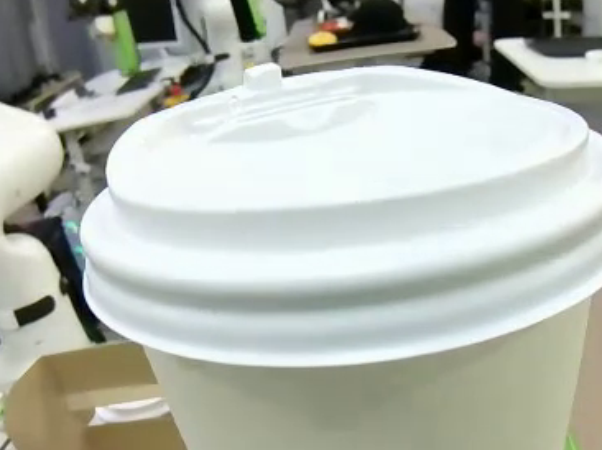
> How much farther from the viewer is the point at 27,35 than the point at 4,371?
3.73 m
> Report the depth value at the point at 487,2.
3.92 m
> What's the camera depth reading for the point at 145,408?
0.31 m
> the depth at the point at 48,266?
0.73 m
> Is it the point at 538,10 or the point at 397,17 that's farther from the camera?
the point at 538,10
